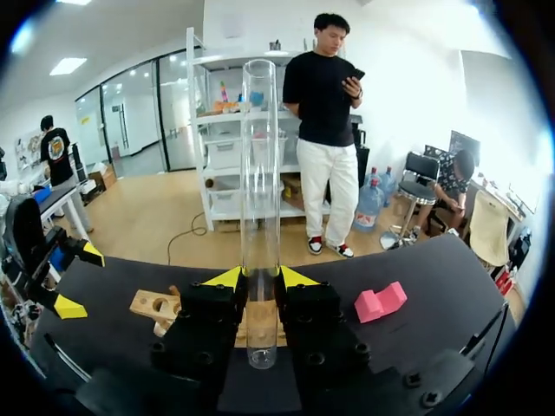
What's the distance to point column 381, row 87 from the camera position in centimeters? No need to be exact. 141 cm, roughly.
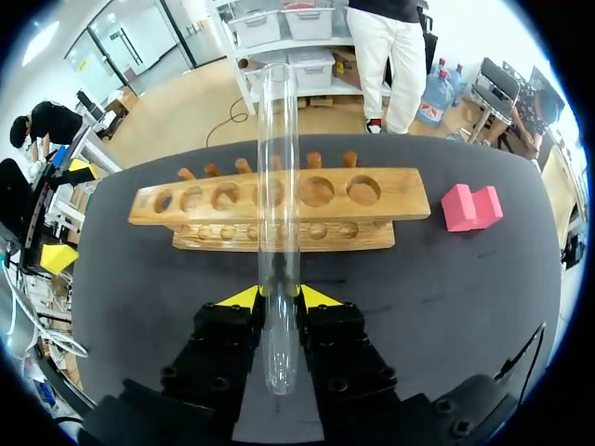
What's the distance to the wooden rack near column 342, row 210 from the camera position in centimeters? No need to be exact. 11 cm, roughly.
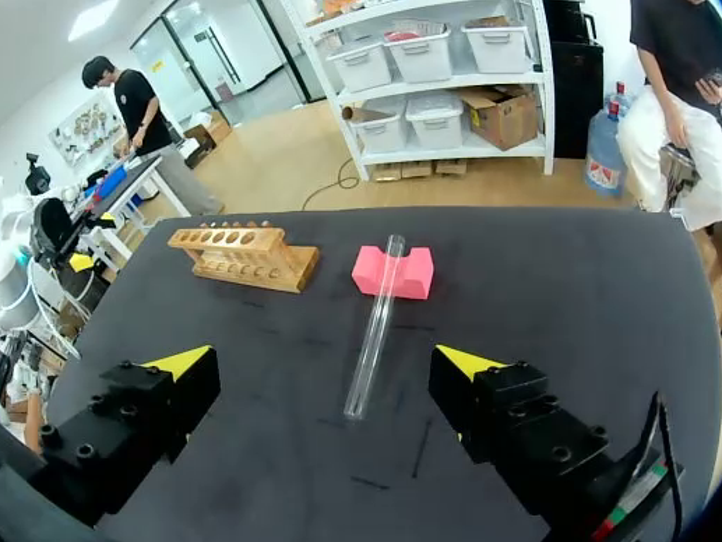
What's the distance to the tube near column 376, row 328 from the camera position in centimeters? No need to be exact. 31 cm, roughly.
